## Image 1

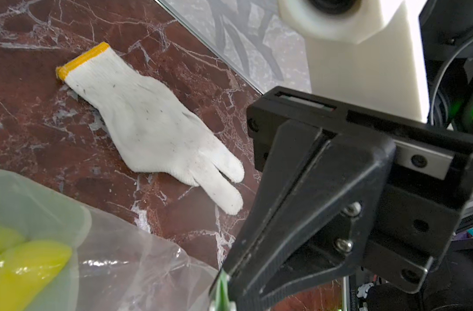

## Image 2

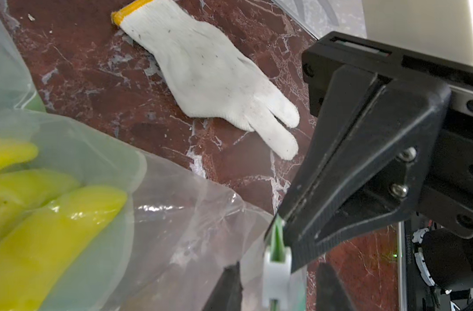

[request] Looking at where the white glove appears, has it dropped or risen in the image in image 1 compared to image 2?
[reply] Dropped.
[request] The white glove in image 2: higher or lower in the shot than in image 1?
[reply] Higher.
